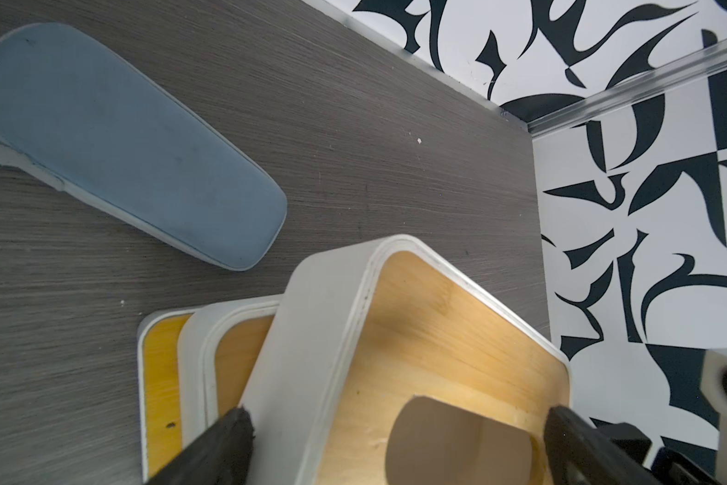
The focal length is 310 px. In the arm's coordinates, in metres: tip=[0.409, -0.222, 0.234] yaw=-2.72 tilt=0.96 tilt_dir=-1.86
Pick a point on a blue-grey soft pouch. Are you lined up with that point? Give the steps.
Blue-grey soft pouch: pixel (79, 121)
Where the gripper would land, going straight down: (212, 360)
Offset right in the image ≈ -0.094 m
Offset up in the image ≈ 0.137 m
Image right, in the arm's axes = (cos(yaw), sin(yaw)) = (cos(-2.72), sin(-2.72)) = (-0.912, -0.409)
Image up, in the arm's axes = (-sin(yaw), cos(yaw)) = (0.409, -0.912)
Move = offset right × image right + offset up × image up = -0.094 × (-0.912, -0.409) + 0.137 × (0.409, -0.912) = (0.142, -0.086) m
Target = tip + move = (0.409, -0.222) + (0.142, -0.086) = (0.551, -0.308) m
Distance to move = √(0.142² + (-0.086)²) = 0.166 m
Lined up (within 0.02 m)? 0.166 ≥ 0.02, so no
